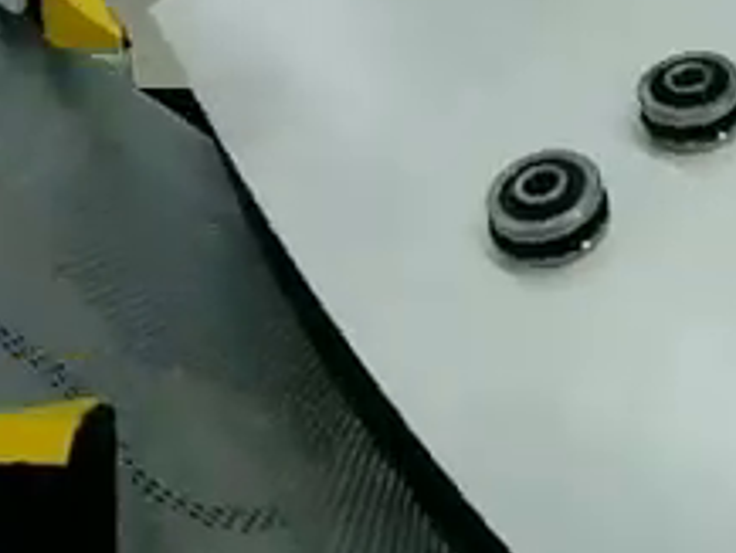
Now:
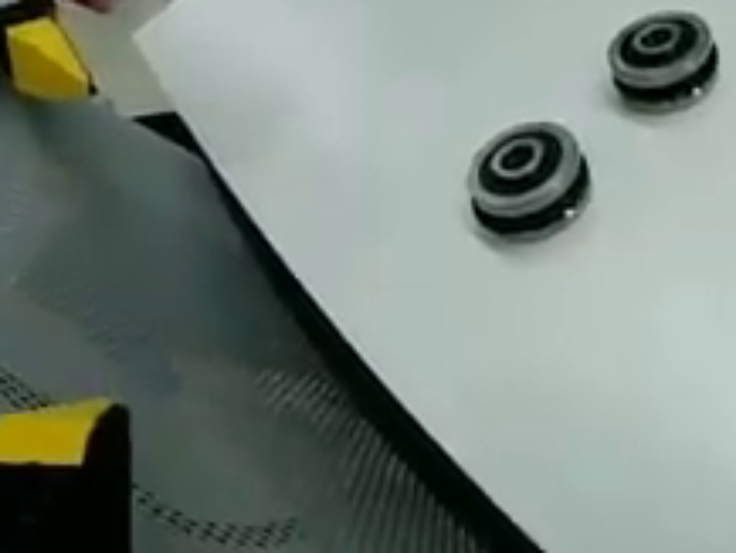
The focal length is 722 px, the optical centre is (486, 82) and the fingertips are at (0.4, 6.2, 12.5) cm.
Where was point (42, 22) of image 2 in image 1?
out of view
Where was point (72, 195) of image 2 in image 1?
[88, 160]
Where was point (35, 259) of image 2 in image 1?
[48, 221]
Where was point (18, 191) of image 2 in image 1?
[36, 151]
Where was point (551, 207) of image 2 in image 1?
[570, 236]
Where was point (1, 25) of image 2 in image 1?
out of view
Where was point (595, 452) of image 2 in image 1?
[600, 480]
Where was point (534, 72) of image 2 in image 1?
[562, 95]
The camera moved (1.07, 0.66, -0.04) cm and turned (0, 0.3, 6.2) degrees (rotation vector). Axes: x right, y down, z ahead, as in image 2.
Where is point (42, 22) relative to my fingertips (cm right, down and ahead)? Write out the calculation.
Match in image 1: out of view, so can't triangulate
Depth by eye: about 26.1 cm
Right of the camera: about -18.7 cm
Down from the camera: about -2.5 cm
Offset = (right, down, depth) - fingertips = (-18.7, -2.5, 26.1) - (0.4, 6.2, 12.5) = (-19.1, -8.7, 13.6) cm
Between the fingers? no
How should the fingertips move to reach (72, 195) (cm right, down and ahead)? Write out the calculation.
Match in image 1: (88, 160)
Lens distortion: too large to triangulate
Depth by eye: about 28.3 cm
Right of the camera: about -18.6 cm
Down from the camera: about 5.1 cm
Offset = (right, down, depth) - fingertips = (-18.6, 5.1, 28.3) - (0.4, 6.2, 12.5) = (-19.0, -1.1, 15.8) cm
Between the fingers? no
